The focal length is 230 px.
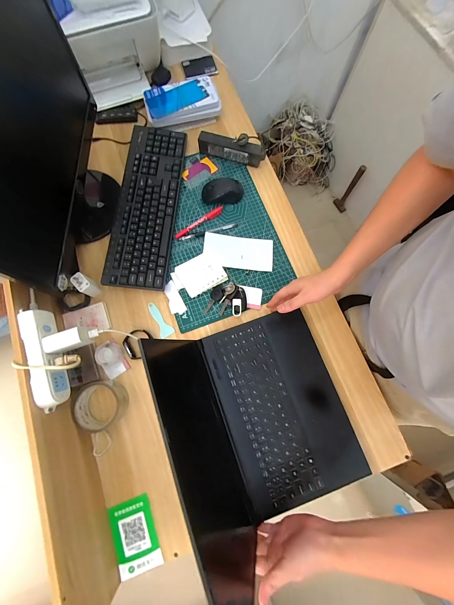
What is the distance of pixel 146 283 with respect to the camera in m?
0.526

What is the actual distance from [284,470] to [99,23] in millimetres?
1039

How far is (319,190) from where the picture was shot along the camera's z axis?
1469 millimetres

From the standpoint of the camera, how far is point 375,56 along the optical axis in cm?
100.6

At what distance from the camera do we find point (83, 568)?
367mm

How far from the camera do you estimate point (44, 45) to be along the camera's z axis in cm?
46.5

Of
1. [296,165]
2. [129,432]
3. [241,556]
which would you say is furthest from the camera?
[296,165]

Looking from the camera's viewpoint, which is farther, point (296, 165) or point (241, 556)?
point (296, 165)

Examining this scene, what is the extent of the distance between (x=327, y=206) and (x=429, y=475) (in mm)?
1389

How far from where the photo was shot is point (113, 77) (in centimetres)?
65.7

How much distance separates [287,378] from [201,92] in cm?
75.3

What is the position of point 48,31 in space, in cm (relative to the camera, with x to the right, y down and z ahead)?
(-33.8, -51.5, 44.3)

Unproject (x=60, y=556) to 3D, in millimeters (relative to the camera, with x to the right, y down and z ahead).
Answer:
(-242, 370, 340)

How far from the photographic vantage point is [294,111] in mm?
1231

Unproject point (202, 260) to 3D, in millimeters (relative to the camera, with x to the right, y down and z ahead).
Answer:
(-58, -99, 553)

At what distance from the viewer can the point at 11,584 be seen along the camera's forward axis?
1.073 metres

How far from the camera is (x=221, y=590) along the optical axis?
323 mm

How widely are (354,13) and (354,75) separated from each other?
9.73 inches

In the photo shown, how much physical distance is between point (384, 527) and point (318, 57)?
5.205ft

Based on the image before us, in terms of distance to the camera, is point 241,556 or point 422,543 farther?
point 241,556

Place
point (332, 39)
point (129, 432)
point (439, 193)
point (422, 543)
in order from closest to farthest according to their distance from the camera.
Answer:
point (422, 543) → point (439, 193) → point (129, 432) → point (332, 39)

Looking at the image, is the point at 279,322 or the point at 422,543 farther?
the point at 279,322

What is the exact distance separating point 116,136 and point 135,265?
0.395 metres
